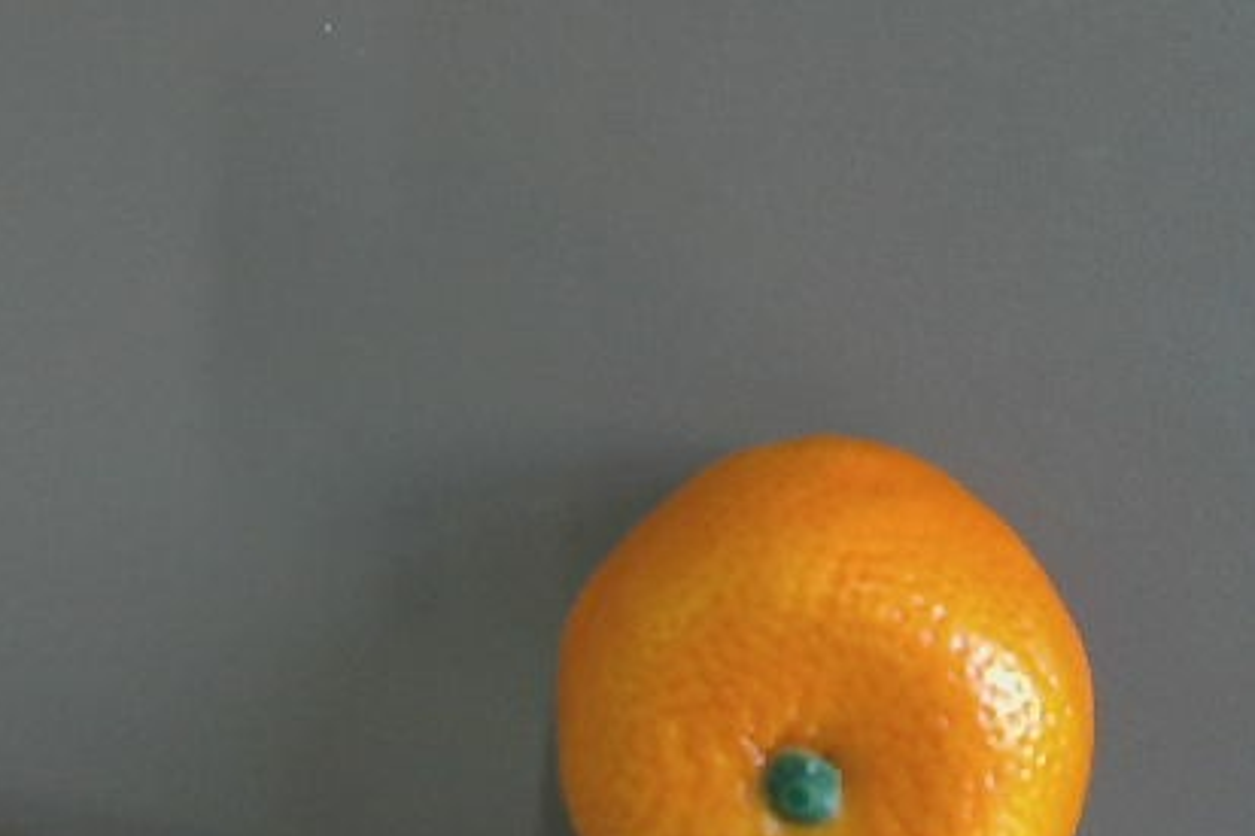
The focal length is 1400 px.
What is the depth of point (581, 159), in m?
0.23
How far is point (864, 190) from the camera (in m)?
0.22
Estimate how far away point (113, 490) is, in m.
0.24
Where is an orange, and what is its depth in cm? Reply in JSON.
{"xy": [828, 709], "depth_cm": 16.7}
